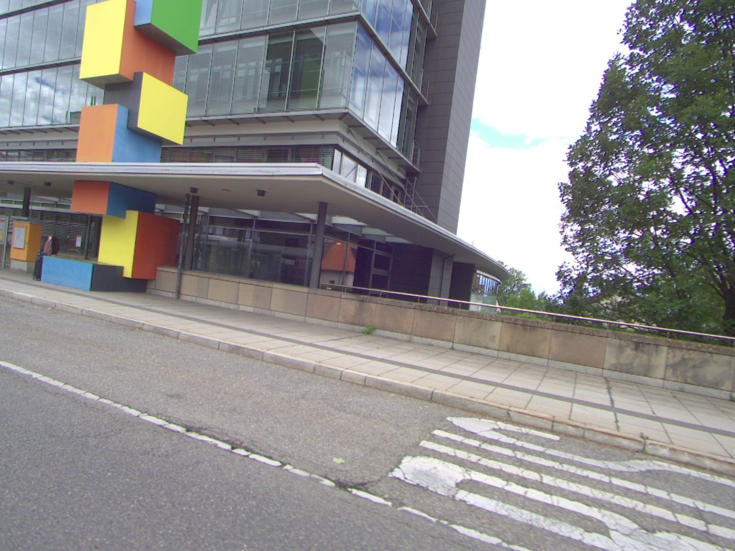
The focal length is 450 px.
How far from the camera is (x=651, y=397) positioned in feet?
25.1

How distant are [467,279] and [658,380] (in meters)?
21.9

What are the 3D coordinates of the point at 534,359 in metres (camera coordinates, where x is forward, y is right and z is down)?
(9.67, 3.50, 1.70)

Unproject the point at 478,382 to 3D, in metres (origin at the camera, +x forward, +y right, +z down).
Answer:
(7.05, 1.71, 1.59)

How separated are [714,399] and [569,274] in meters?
6.89

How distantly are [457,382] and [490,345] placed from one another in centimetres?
347

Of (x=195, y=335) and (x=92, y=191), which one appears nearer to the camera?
(x=195, y=335)

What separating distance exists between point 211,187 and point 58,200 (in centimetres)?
1678

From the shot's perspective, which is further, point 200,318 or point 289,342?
point 200,318

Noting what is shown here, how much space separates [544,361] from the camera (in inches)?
378

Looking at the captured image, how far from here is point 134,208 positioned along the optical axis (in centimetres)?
1410

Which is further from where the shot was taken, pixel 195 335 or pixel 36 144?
pixel 36 144

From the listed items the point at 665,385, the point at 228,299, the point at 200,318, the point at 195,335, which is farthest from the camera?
the point at 228,299

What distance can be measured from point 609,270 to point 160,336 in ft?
34.0

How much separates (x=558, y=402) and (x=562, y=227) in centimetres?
1155

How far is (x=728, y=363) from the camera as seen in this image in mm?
8363

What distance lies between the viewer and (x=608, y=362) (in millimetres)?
9125

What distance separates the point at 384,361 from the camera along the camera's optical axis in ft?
25.7

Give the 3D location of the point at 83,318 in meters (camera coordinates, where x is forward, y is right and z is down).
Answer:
(9.23, -5.96, 0.87)

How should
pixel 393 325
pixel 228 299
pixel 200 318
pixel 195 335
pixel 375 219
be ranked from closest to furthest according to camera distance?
pixel 195 335 → pixel 200 318 → pixel 393 325 → pixel 228 299 → pixel 375 219

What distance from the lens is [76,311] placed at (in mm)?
9549

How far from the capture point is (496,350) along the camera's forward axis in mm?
10004

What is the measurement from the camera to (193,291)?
13799 millimetres
